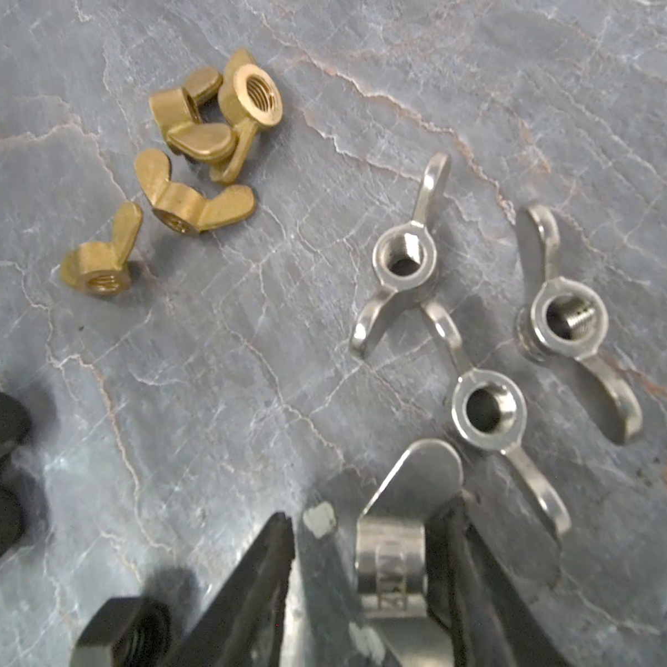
how far to the silver wing nut at 387,561 from the fingertips
Report lengths in centimetres. around 1.5 centimetres
